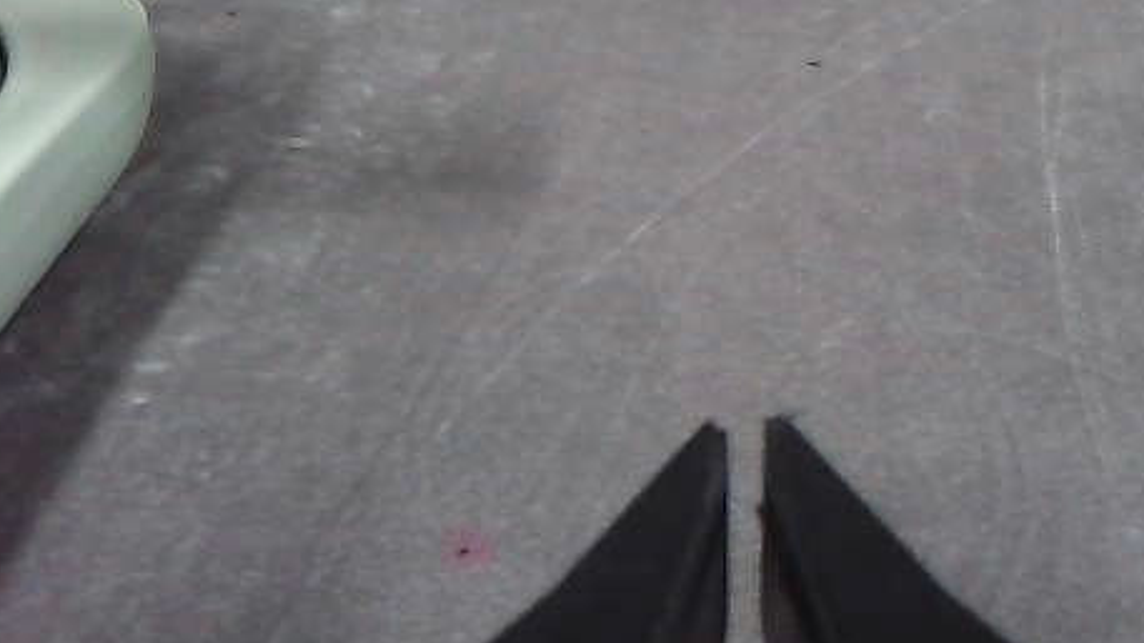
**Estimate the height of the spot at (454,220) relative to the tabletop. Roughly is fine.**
0.00 meters

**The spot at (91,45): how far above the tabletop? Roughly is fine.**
0.06 meters

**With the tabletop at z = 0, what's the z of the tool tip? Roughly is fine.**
0.12 meters

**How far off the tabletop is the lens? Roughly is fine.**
0.21 meters

